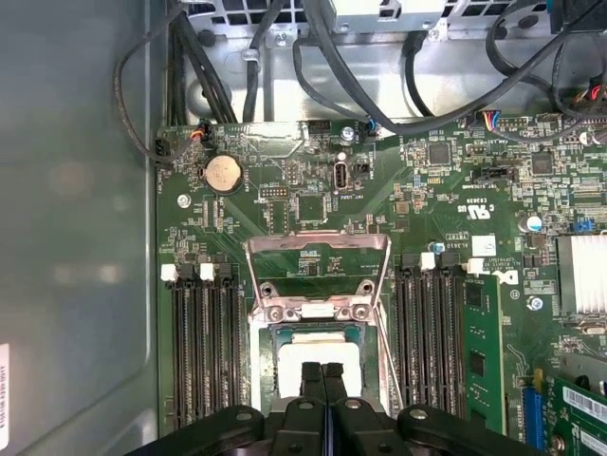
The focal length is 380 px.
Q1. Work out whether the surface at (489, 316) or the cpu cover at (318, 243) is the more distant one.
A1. the cpu cover at (318, 243)

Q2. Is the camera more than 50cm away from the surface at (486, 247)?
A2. no

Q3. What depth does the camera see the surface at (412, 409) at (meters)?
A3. roughly 0.105m

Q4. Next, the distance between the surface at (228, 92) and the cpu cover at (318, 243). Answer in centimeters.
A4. roughly 11.2cm

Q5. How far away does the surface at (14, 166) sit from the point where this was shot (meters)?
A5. roughly 0.110m

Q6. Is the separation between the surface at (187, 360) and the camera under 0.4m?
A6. yes

